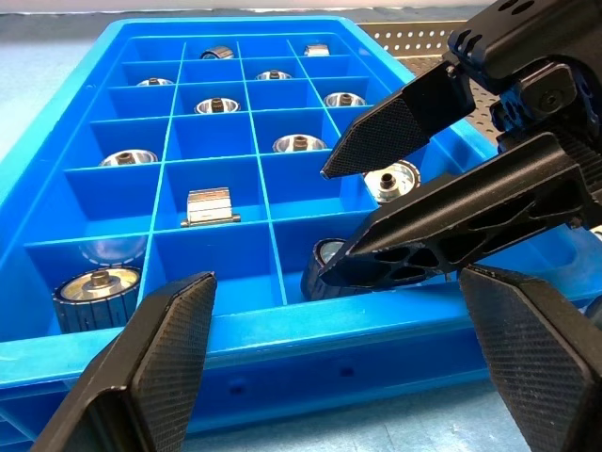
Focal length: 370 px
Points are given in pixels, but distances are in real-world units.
what is distance between the spot at (x=199, y=137) and the spot at (x=439, y=180)
No need to be exact. Reply in plain English. Answer: Close to 172mm.
In terms of depth, which comes first from the camera: the spot at (x=521, y=69) or the spot at (x=166, y=301)? Reply in plain English. Answer: Pretty sure it's the spot at (x=166, y=301).
Tell me how far into the scene the spot at (x=439, y=180) sits, measured from the camera. No need to be exact. Reply in plain English. Answer: It's about 103mm away.
